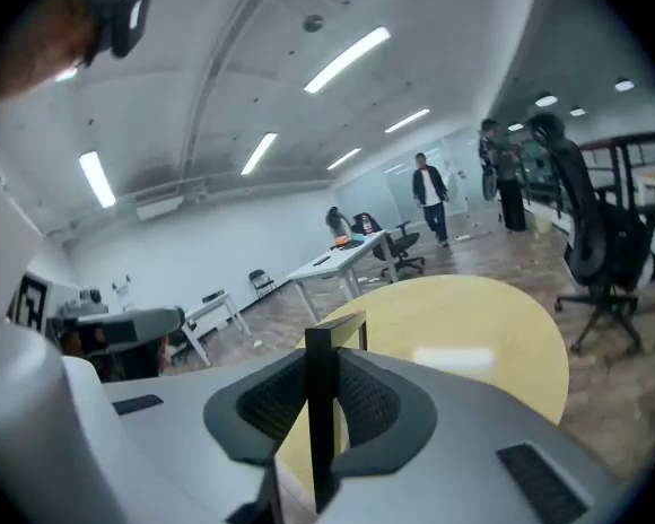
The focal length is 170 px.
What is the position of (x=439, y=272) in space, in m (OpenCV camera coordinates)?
(1.386, 0.128, 1.899)

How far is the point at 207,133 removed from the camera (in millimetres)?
2393

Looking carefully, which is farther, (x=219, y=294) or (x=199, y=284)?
(x=199, y=284)

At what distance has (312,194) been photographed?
234.57 inches

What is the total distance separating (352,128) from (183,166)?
475.7cm

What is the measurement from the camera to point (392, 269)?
5.531 ft

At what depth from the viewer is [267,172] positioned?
4391mm

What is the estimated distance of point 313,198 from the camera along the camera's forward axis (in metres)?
5.974

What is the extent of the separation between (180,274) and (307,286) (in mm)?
2887

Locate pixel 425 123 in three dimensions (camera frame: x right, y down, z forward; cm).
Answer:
(286.3, -404.0, 382.2)

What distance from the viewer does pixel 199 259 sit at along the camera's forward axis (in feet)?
11.086

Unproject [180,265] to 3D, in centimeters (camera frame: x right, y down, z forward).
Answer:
(-324.7, 7.7, 306.9)

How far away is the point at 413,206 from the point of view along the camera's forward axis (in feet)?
16.265

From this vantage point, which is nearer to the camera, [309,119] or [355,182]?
[309,119]

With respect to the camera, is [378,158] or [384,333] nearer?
[384,333]

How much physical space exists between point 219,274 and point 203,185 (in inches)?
81.83

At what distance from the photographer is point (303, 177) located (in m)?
5.240

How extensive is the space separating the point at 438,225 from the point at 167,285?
5468mm

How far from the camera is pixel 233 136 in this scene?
2855 mm

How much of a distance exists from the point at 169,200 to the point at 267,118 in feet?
8.448

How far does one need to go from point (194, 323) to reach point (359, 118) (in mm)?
6564

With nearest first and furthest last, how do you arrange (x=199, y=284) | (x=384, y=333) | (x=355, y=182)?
(x=384, y=333) → (x=199, y=284) → (x=355, y=182)

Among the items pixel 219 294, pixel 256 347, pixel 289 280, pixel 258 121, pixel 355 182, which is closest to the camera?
pixel 256 347
